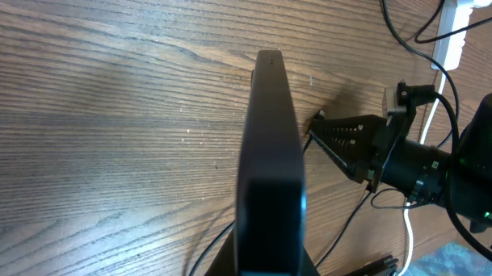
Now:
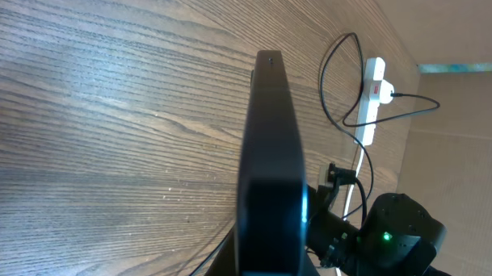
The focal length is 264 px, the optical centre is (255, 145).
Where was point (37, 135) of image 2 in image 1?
[15, 70]
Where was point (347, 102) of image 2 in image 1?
[423, 13]
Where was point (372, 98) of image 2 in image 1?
[461, 3]
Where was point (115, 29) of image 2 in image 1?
out of view
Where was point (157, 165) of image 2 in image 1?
[169, 102]
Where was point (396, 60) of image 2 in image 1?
out of view
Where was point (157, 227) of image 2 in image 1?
[179, 173]
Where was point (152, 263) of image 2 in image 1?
[180, 212]
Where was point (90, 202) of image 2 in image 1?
[97, 147]
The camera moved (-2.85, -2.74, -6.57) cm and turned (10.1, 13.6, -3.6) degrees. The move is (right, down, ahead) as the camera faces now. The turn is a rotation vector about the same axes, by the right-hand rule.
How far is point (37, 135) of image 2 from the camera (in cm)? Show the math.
In image 1: (15, 70)
Lens distortion: small
With the camera's turn undone = (15, 70) rotated by (-10.1, -13.6, 3.6) degrees = (-111, 83)
Parallax in x = -111 - 37 = -148 px
Pixels from centre = -111 - 255 = -366 px
Depth = (focal length * move right - pixels from centre * move ahead) / parallax = (264 * (-2.85) - (-366) * (-6.57)) / (-148) = (-752.4 - 2404.62) / (-148) = -3157.02 / (-148) = 21.3 cm
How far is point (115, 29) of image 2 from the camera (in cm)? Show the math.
In image 1: out of view, so can't triangulate
Estimated depth ≈ 24.1 cm
